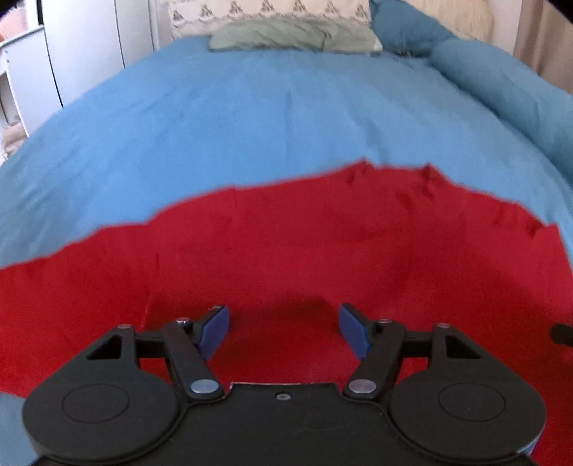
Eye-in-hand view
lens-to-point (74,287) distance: 16 cm
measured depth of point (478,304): 16 cm
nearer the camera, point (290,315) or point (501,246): Point (290,315)
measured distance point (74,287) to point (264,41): 98 cm
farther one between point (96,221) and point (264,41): Point (264,41)
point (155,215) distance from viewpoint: 21 cm
